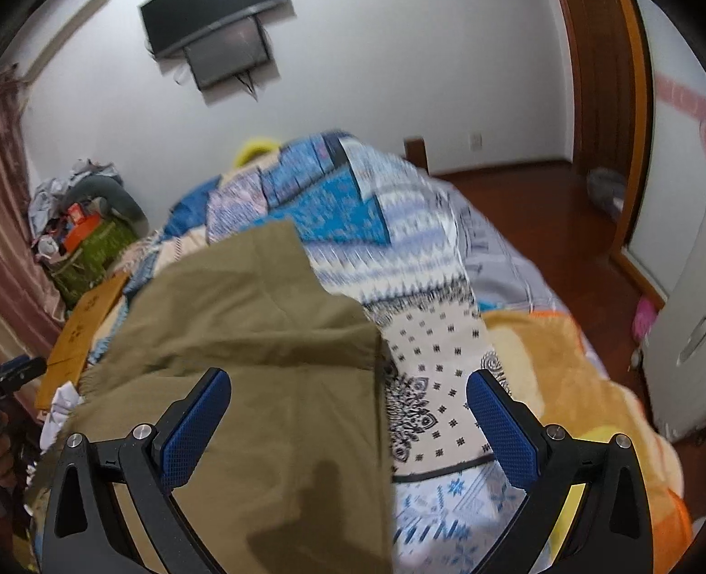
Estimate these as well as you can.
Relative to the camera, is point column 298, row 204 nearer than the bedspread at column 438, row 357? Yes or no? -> no
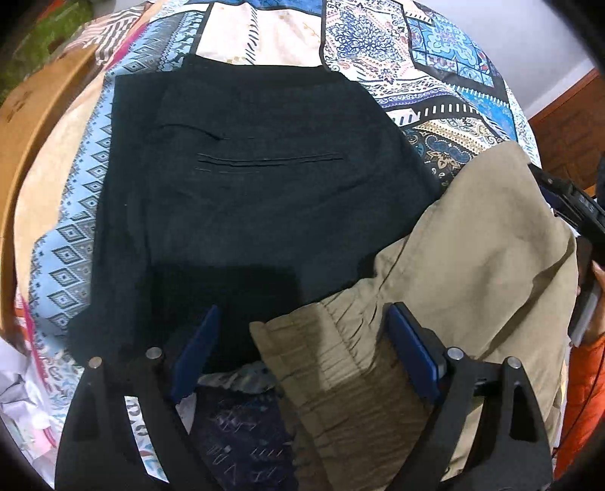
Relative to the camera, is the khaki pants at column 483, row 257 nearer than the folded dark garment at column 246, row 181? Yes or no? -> yes
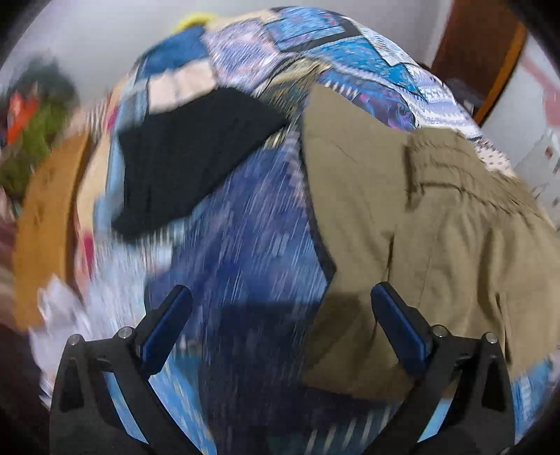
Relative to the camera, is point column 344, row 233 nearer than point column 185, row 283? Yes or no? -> yes
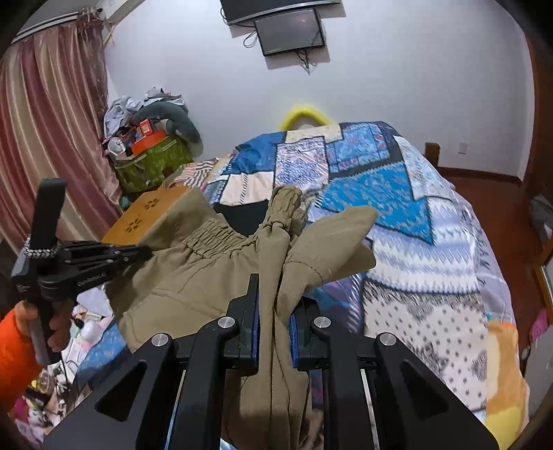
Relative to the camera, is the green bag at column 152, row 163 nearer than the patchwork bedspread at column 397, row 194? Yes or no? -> no
